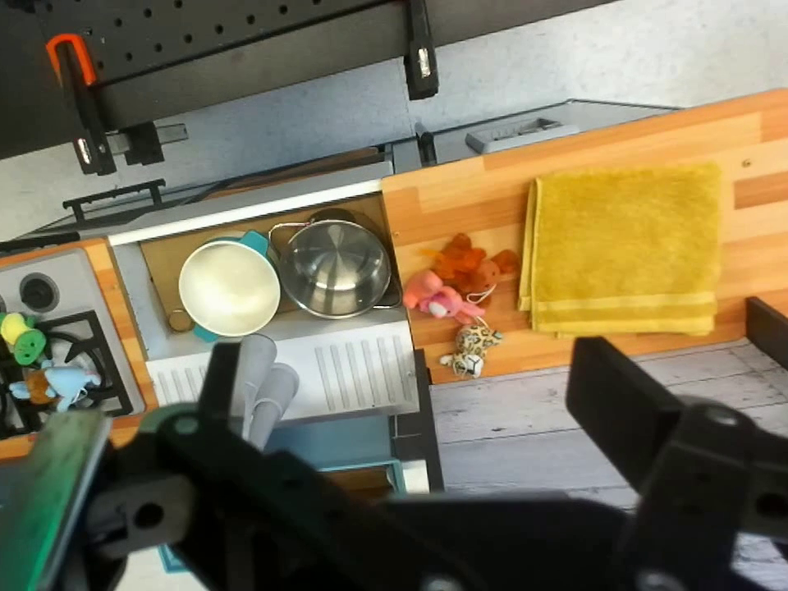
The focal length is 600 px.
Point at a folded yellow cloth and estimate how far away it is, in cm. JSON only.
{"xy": [625, 241], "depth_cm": 59.9}
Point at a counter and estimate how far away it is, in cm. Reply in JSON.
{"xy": [474, 193], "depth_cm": 62.5}
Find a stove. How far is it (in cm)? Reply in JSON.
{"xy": [11, 295], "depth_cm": 72.4}
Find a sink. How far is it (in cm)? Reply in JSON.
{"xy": [139, 288], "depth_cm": 75.1}
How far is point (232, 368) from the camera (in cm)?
13.8
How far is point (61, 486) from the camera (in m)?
0.095
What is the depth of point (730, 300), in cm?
62.2
